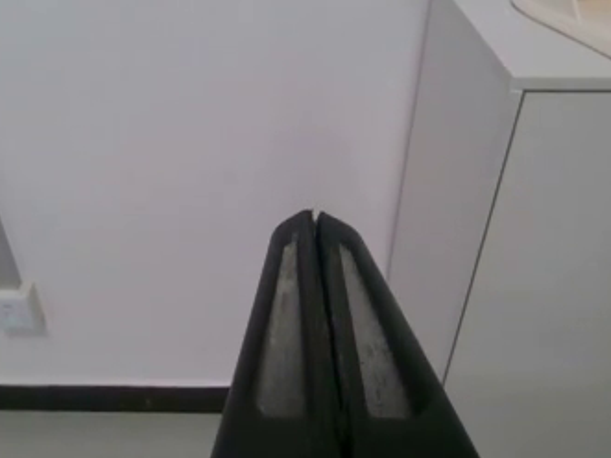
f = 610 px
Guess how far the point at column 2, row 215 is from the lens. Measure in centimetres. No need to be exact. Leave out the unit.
89
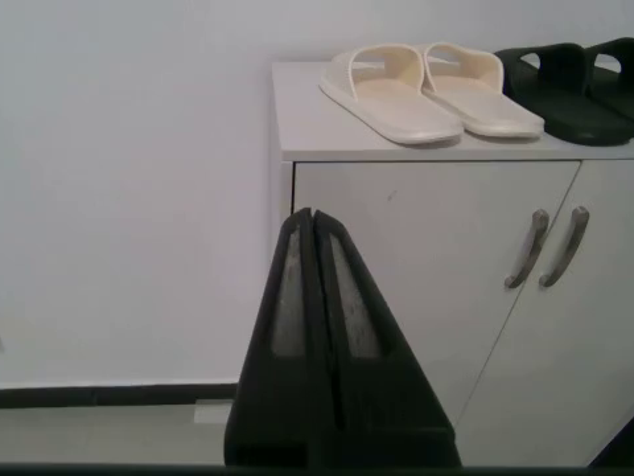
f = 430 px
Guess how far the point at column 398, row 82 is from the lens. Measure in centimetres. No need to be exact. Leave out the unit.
48
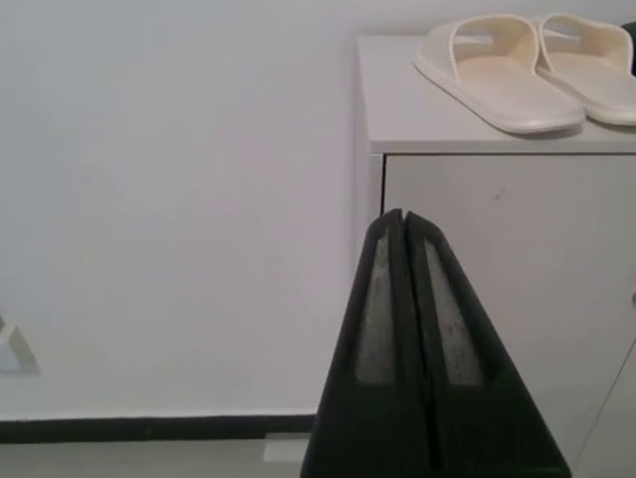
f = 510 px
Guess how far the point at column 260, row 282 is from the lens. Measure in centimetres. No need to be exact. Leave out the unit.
85
